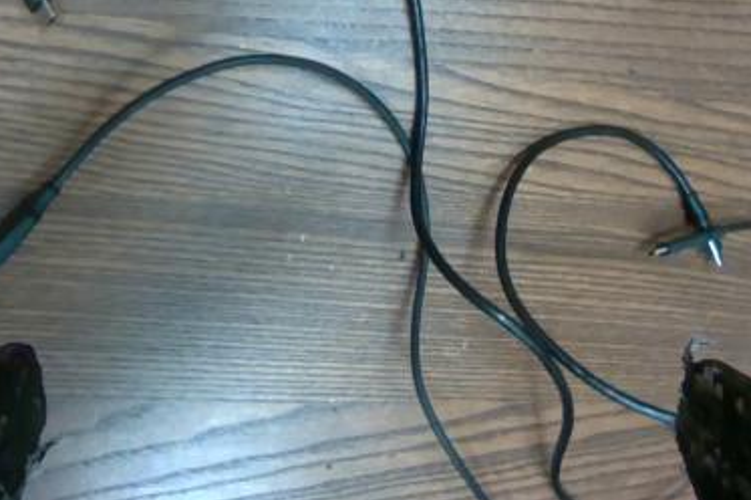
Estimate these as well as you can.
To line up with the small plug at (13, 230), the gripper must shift left.
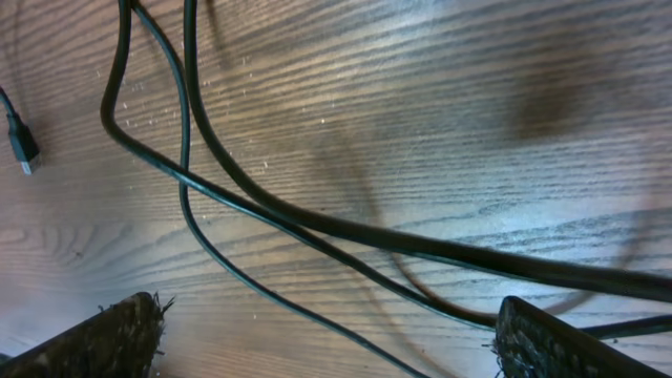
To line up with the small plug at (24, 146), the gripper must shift left.
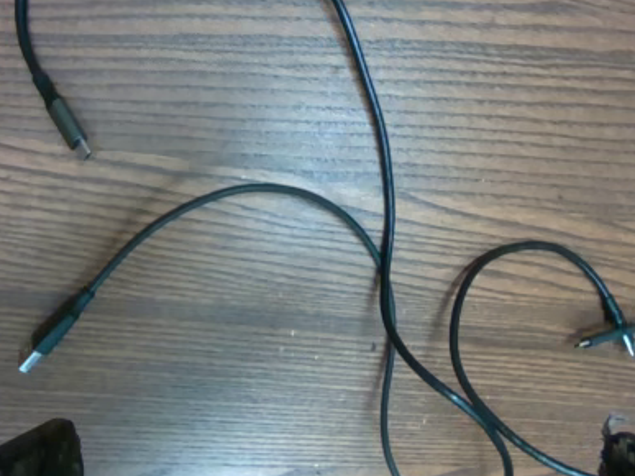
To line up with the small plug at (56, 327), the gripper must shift left.
